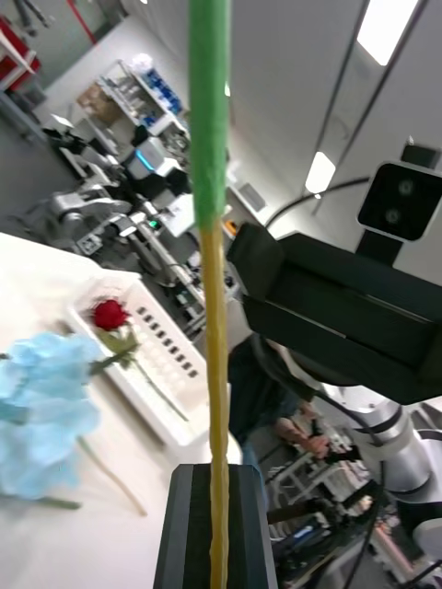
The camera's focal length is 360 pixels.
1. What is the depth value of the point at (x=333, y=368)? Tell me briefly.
Maybe 0.19 m.
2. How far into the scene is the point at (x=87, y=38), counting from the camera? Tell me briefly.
It's 6.37 m away.
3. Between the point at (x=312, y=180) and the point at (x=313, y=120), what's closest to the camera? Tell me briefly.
It looks like the point at (x=313, y=120) is nearer.
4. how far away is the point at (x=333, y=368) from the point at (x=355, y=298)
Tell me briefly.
Close to 0.04 m.
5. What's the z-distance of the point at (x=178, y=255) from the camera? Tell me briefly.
About 3.19 m.
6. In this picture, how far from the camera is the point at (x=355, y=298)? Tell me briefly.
Roughly 0.19 m.
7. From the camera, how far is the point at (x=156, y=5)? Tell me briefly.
Estimated at 5.39 m.
